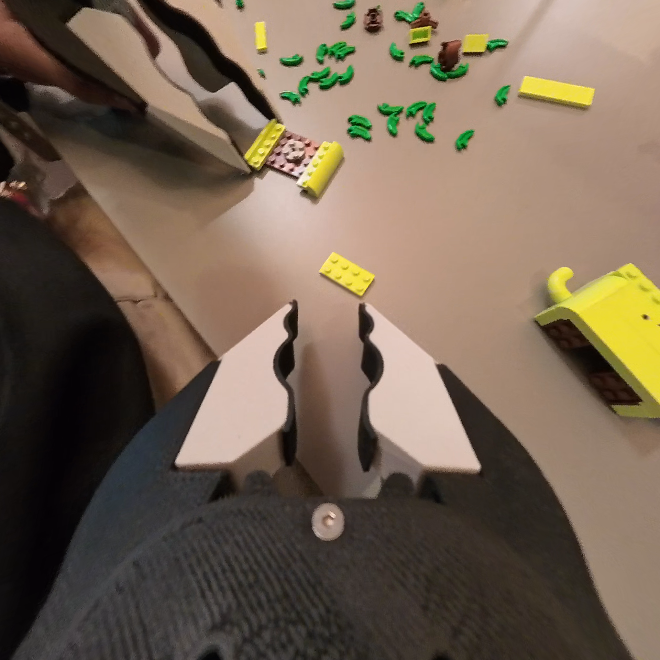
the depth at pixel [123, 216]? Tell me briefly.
The camera is separated from pixel [123, 216] by 201 millimetres.
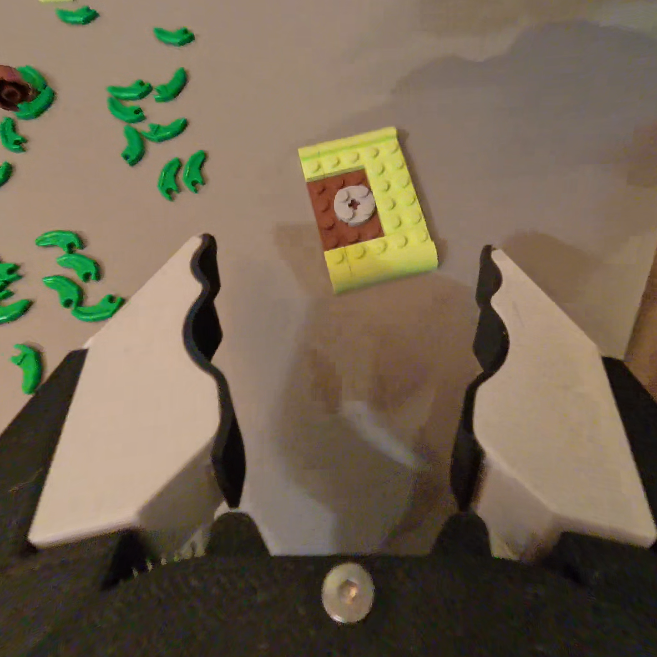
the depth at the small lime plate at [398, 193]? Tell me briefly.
The camera is separated from the small lime plate at [398, 193] by 168 millimetres.
